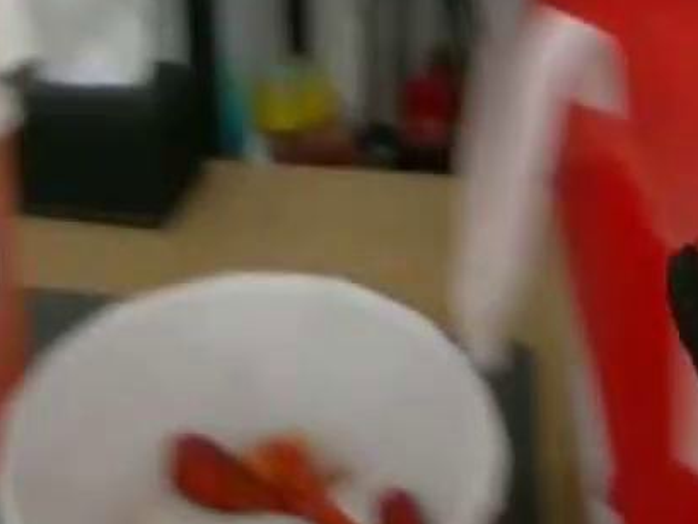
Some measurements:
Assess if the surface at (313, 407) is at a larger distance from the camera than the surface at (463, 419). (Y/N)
Y
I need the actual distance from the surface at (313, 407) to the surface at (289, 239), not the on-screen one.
approximately 0.282 metres
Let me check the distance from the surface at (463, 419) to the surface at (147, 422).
approximately 0.183 metres
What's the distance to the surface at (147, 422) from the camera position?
approximately 0.473 metres
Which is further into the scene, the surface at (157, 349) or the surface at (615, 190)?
the surface at (157, 349)
